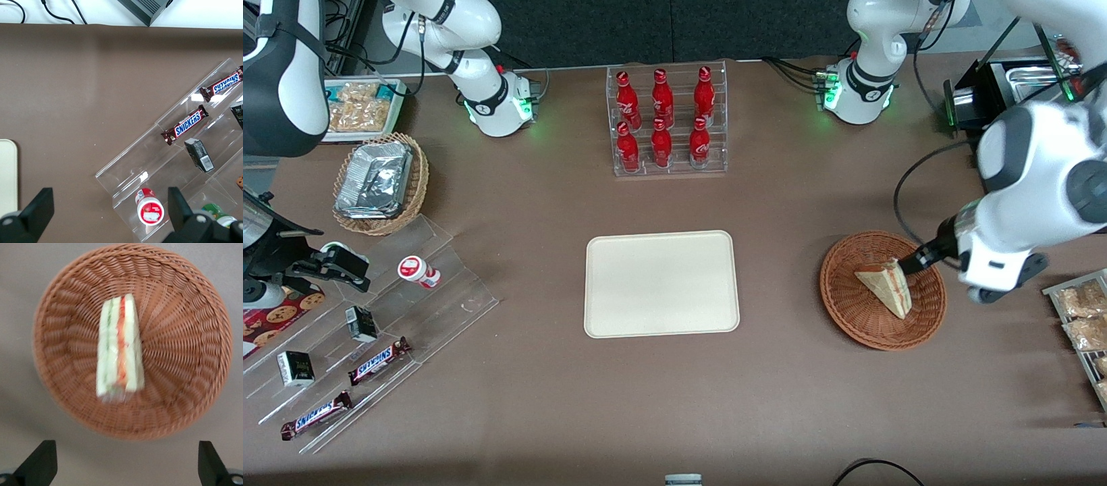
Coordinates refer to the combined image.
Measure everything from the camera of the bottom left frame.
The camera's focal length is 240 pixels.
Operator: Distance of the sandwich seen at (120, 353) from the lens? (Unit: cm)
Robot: 30.7
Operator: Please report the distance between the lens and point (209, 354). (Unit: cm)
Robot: 36.0
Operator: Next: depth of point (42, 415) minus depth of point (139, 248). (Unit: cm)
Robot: 16.3
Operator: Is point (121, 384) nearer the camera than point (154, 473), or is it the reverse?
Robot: point (121, 384)
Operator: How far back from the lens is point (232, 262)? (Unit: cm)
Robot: 34.3
